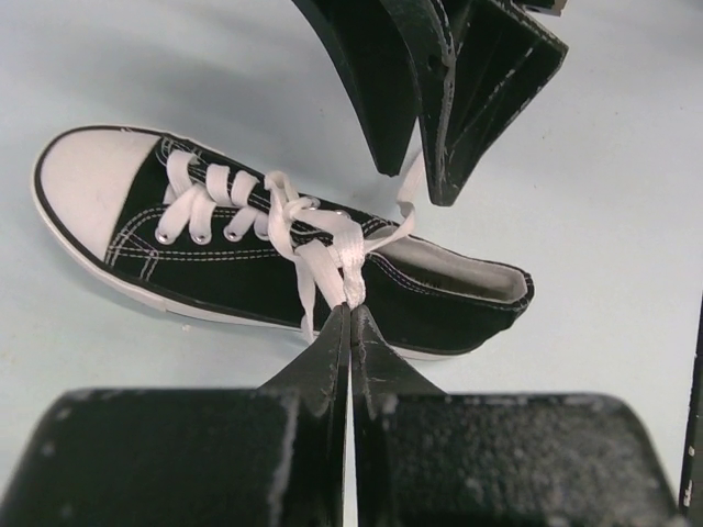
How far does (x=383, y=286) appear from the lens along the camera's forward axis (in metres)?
0.215

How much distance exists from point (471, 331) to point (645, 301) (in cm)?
14.8

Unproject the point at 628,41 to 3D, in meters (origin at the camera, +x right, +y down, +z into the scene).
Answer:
(0.210, -0.173, 0.325)

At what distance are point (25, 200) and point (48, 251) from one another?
3.4cm

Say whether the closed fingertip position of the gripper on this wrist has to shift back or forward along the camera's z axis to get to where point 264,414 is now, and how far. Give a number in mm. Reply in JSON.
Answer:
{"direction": "back", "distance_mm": 116}

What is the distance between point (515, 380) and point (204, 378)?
18.3 centimetres

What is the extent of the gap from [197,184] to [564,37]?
0.290m

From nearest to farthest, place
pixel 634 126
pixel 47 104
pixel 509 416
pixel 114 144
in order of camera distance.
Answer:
1. pixel 509 416
2. pixel 114 144
3. pixel 47 104
4. pixel 634 126

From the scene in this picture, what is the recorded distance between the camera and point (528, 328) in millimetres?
268

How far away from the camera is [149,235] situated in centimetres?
20.9

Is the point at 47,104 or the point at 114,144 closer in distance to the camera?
the point at 114,144

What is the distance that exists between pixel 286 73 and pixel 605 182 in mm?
232

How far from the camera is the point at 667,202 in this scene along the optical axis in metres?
0.300

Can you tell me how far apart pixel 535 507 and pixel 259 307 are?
20.2 cm

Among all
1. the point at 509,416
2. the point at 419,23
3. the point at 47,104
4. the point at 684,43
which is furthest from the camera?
the point at 684,43

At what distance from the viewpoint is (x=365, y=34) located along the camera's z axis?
175 mm

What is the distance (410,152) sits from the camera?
0.927 ft

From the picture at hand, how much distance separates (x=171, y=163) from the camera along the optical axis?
20.2 cm

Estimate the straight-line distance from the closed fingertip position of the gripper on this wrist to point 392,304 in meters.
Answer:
0.072

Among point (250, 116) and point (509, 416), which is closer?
point (509, 416)

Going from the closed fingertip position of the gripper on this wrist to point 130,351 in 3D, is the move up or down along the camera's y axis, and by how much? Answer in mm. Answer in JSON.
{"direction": "down", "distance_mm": 29}

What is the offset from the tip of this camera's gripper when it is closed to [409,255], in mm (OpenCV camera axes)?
(29, -23, 65)

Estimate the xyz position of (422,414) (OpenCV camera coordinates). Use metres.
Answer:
(0.005, 0.012, 0.034)

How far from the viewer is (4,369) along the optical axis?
0.225 meters

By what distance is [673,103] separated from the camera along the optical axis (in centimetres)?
31.9

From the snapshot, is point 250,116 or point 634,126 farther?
point 634,126

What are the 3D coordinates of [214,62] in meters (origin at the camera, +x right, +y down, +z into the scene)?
(-0.091, -0.133, 0.277)
